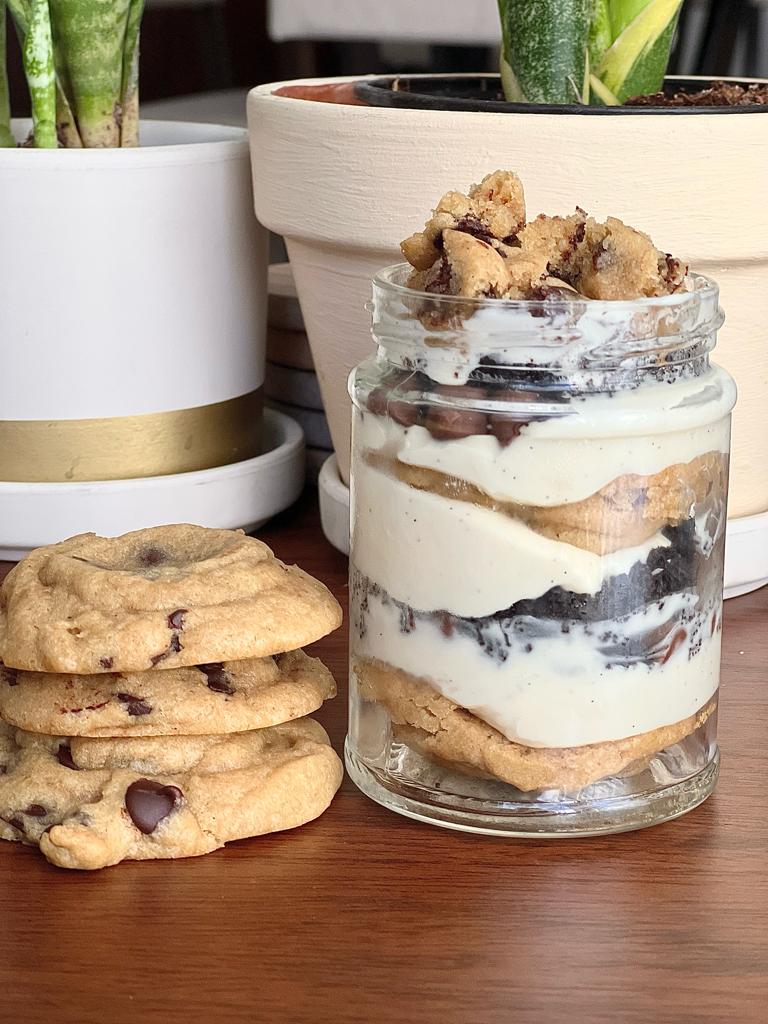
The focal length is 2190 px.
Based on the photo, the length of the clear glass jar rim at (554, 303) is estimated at 7cm.
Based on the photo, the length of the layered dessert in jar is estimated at 13cm.
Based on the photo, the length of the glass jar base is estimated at 7cm.
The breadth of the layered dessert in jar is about 7cm.
